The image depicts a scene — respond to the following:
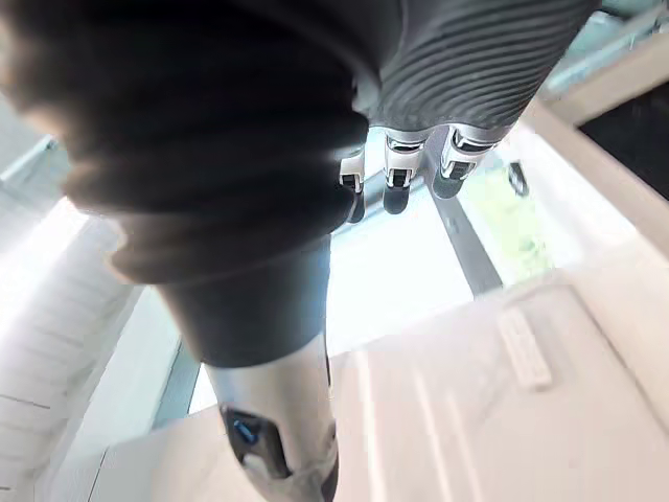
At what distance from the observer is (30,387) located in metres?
1.74

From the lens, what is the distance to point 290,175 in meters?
0.06

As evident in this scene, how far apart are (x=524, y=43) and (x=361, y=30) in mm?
52

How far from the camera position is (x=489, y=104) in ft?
0.33

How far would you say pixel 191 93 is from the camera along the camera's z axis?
4.6cm

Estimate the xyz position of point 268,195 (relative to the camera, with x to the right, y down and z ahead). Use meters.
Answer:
(-0.011, -0.013, 0.058)

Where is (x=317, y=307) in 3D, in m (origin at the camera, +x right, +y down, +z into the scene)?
(-0.002, 0.009, 0.064)

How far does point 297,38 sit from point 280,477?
0.263ft

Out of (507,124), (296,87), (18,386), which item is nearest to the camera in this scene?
(296,87)

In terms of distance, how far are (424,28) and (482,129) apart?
6.0 centimetres

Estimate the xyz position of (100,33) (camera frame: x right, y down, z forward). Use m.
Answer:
(-0.030, -0.031, 0.042)

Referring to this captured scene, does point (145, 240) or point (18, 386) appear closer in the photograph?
point (145, 240)

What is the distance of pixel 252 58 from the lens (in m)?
0.05

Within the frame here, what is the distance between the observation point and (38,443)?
67.37 inches

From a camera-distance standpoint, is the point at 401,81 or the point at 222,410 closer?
the point at 222,410

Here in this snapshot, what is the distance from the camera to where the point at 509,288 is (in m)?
0.99

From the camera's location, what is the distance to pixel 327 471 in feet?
0.22

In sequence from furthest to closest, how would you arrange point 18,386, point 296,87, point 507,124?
1. point 18,386
2. point 507,124
3. point 296,87

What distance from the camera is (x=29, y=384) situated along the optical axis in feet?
5.69

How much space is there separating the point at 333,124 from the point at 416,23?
31 millimetres

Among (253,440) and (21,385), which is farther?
(21,385)

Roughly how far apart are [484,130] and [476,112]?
1.5cm

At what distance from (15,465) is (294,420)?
2.49 m
